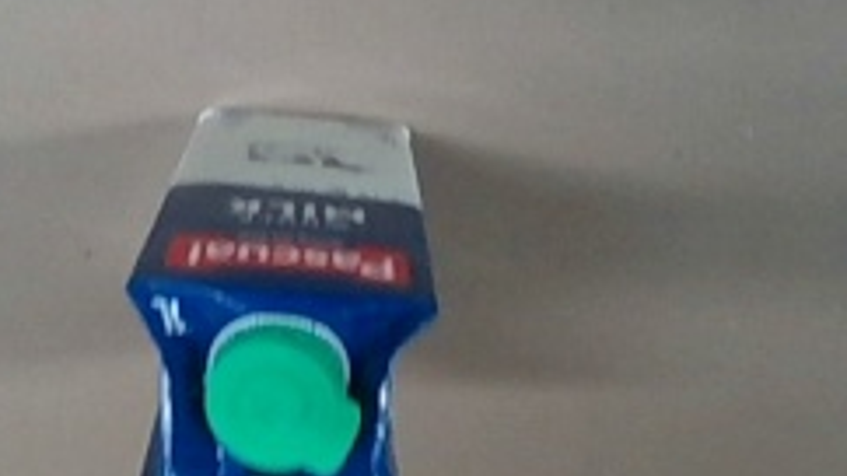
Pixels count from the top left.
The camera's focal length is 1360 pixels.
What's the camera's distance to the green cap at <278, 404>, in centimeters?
I'd say 30 centimeters.
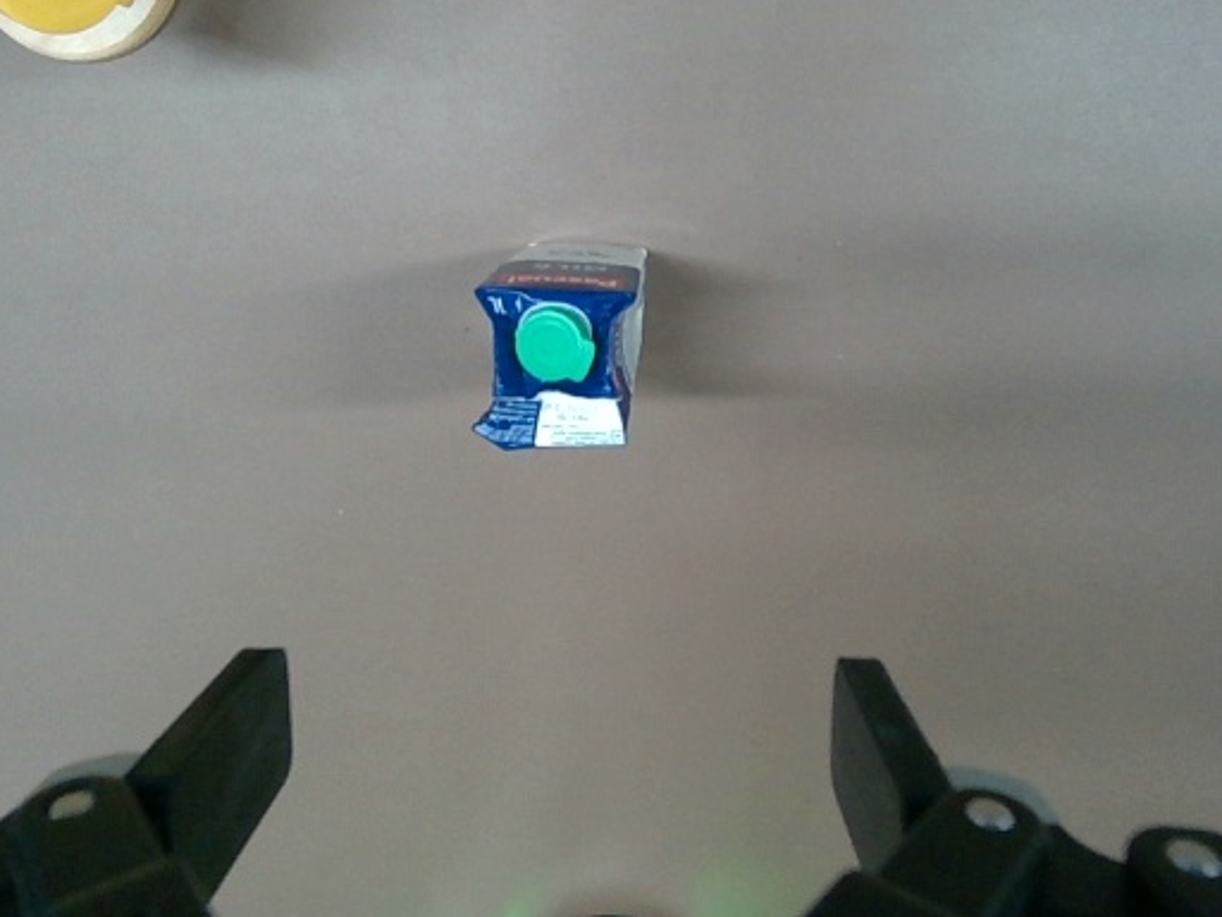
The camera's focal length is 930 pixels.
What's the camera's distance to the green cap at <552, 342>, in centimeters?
I'd say 39 centimeters.
